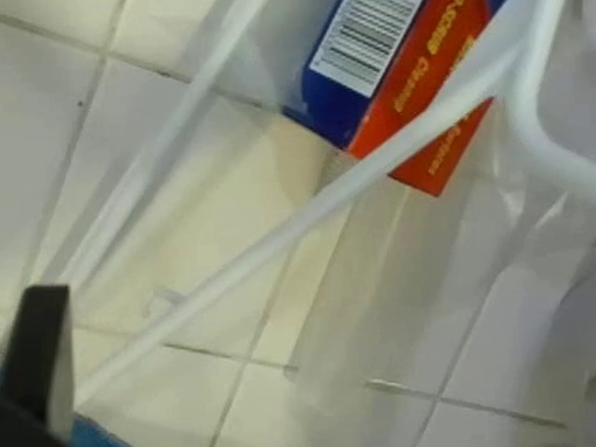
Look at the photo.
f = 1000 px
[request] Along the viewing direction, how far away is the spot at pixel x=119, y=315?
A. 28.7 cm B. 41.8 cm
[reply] B
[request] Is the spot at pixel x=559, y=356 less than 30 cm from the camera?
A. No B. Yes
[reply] A
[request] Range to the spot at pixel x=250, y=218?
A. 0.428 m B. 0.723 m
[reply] A
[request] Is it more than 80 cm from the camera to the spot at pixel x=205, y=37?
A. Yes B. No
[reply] B
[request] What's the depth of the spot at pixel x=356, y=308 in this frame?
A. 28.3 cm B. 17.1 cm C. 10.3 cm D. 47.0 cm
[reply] D
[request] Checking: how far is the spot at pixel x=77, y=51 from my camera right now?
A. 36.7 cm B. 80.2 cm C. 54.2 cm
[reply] A
